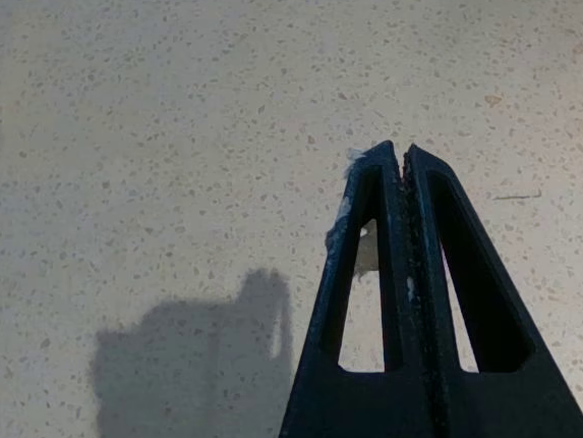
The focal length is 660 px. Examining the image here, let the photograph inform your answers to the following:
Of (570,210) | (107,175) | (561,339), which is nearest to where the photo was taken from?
(561,339)

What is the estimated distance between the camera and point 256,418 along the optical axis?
320mm

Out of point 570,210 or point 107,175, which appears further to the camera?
point 107,175

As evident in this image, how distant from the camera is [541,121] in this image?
0.360 m

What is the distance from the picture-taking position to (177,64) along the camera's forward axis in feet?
1.273

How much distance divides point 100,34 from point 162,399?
0.217 metres

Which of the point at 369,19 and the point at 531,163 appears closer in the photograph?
the point at 531,163

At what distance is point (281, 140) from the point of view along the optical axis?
1.204 feet

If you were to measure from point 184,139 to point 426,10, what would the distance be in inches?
6.46

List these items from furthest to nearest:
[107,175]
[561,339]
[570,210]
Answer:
[107,175] → [570,210] → [561,339]

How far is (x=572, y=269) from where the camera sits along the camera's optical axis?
1.087 feet

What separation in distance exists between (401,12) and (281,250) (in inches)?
6.46

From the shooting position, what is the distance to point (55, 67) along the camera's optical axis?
393 millimetres

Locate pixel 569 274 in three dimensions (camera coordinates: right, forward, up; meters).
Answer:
(0.142, 0.331, -0.028)

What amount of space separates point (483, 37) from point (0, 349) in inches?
12.38

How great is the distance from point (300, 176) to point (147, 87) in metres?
0.106

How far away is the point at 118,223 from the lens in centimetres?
35.8

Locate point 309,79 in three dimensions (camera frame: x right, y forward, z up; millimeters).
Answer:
(10, 379, 81)

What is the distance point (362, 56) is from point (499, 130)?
90 mm

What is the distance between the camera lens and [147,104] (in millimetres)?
381

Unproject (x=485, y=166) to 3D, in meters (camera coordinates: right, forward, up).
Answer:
(0.106, 0.354, 0.029)

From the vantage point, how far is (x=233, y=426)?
1.050 ft
